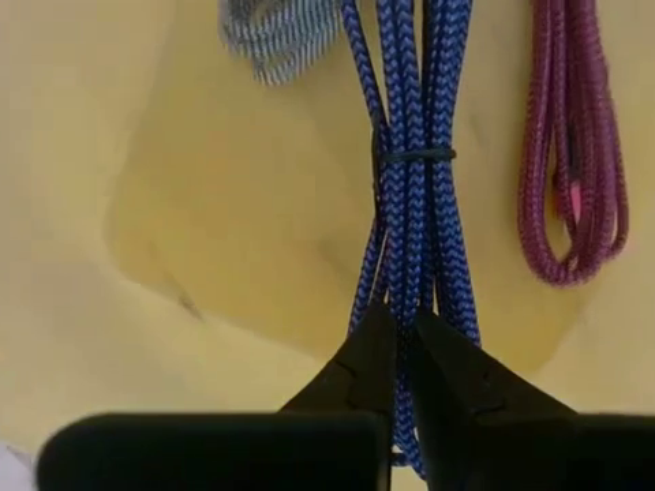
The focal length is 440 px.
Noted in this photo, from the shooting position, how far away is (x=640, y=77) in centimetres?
13.4

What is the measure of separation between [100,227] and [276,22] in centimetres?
9.4

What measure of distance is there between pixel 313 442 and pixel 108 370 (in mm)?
171

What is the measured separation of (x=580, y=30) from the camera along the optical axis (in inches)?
4.76

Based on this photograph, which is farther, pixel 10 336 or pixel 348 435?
pixel 10 336

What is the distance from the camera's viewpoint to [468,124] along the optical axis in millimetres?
142

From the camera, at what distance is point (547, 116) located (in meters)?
0.13

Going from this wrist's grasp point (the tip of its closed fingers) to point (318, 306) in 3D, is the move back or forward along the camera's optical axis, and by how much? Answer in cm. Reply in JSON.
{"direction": "forward", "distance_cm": 5.8}

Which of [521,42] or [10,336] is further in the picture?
[10,336]

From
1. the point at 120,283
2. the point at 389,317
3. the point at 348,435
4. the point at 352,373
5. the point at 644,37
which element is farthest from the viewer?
the point at 120,283

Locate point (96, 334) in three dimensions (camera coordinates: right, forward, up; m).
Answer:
(-0.088, 0.177, -0.034)

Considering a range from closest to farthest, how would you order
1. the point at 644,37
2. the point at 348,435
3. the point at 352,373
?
the point at 348,435, the point at 352,373, the point at 644,37

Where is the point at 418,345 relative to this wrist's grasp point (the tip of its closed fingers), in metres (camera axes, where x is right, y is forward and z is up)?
(-0.001, -0.023, 0.000)

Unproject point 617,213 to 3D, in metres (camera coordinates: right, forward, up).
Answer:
(0.094, 0.137, 0.010)

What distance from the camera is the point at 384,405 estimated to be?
0.200ft

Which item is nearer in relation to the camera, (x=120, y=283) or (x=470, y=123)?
(x=470, y=123)

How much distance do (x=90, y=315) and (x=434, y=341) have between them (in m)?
0.14

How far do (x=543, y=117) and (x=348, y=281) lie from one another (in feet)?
0.27

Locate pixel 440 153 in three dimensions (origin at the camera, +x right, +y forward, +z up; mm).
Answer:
(25, 98, 20)

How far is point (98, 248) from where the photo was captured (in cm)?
16.5

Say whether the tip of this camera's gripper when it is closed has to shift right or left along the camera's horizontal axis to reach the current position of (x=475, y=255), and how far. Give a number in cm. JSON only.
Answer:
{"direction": "right", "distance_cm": 3.4}

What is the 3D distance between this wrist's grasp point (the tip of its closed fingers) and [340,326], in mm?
62

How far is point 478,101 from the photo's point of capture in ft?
0.46

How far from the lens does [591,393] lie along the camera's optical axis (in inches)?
6.63

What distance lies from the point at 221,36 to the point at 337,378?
113mm

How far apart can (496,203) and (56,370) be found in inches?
7.07

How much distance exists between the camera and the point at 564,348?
163 millimetres
